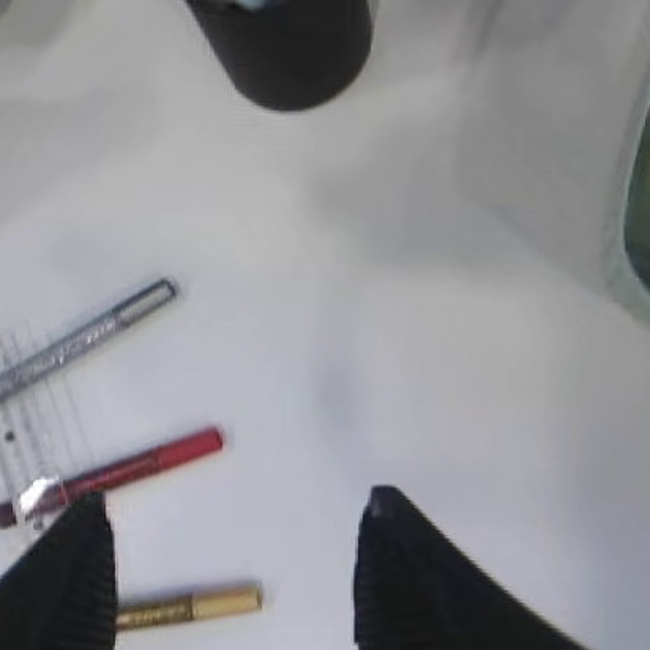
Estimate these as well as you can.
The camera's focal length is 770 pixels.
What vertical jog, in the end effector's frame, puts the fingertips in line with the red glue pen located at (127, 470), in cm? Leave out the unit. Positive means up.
-14.5
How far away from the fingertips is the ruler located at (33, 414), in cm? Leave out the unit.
31.6
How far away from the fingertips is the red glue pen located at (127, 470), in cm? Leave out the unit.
27.9
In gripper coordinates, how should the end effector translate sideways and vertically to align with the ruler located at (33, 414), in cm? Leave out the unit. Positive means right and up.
-10.2, -13.2
